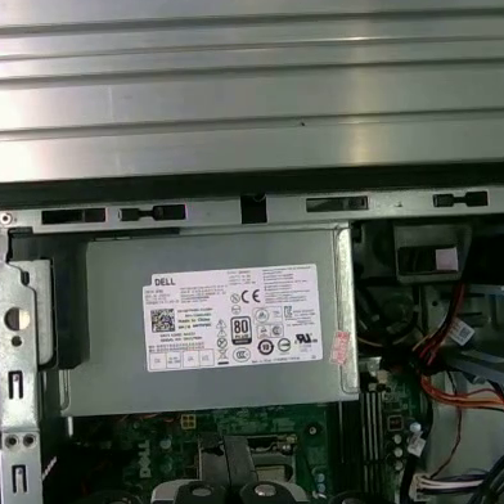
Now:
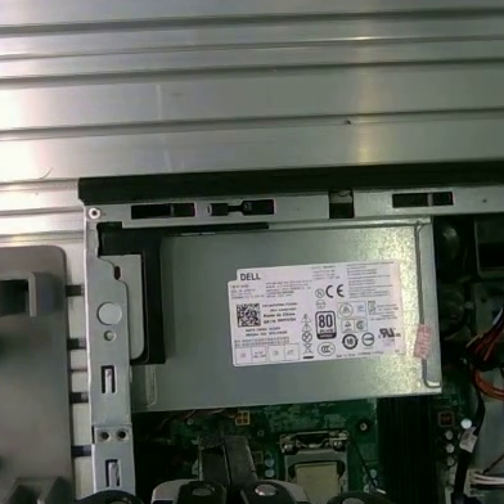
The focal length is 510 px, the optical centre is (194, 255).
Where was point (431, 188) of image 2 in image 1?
[345, 192]
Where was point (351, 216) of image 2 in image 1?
[264, 221]
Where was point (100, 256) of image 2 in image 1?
[9, 262]
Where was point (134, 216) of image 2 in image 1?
[44, 221]
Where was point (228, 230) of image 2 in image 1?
[140, 235]
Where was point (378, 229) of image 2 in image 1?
[295, 234]
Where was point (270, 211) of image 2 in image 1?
[182, 216]
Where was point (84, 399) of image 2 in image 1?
hidden
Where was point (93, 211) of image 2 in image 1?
[3, 216]
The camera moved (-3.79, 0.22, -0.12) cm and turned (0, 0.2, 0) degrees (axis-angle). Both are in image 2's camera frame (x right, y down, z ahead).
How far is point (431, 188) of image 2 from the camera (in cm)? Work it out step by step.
In image 1: (345, 192)
Lens distortion: small
Corrected for the turn = (345, 192) rotated by (0, -0.2, 0) degrees = (343, 192)
Parallax in x = 343 − 431 = -88 px
Pixels from centre = 343 − 194 = 149 px
Depth = (focal length × move right − pixels from centre × move ahead) / parallax = (510 × (-3.79) − 149 × (-0.12)) / (-88) = (-1932.9 − (-17.88)) / (-88) = -1915.02 / (-88) = 21.8 cm
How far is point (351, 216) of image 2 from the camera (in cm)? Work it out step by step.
In image 1: (264, 221)
Lens distortion: small
Corrected for the turn = (264, 221) rotated by (0, -0.2, 0) degrees = (262, 221)
Parallax in x = 262 − 351 = -89 px
Pixels from centre = 262 − 194 = 68 px
Depth = (focal length × move right − pixels from centre × move ahead) / parallax = (510 × (-3.79) − 68 × (-0.12)) / (-89) = (-1932.9 − (-8.16)) / (-89) = -1924.74 / (-89) = 21.6 cm
